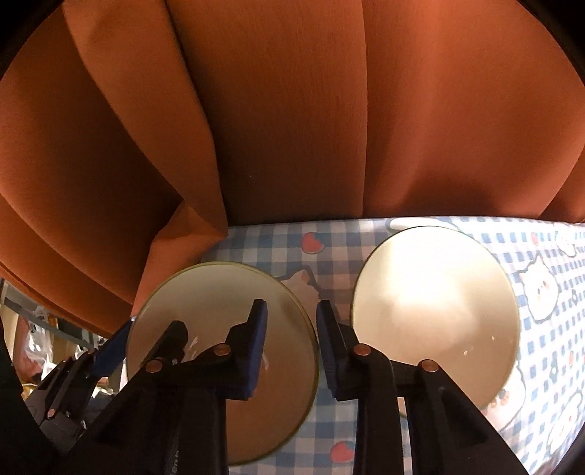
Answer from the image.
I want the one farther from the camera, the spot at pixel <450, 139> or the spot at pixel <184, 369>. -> The spot at pixel <450, 139>
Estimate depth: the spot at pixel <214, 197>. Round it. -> Approximately 6 inches
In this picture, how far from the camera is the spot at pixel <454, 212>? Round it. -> Approximately 9 inches
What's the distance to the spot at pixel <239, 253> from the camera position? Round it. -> Approximately 9 inches
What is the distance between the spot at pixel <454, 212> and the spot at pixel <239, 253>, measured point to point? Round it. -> Approximately 10 inches
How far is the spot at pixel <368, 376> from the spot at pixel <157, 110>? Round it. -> Approximately 6 inches
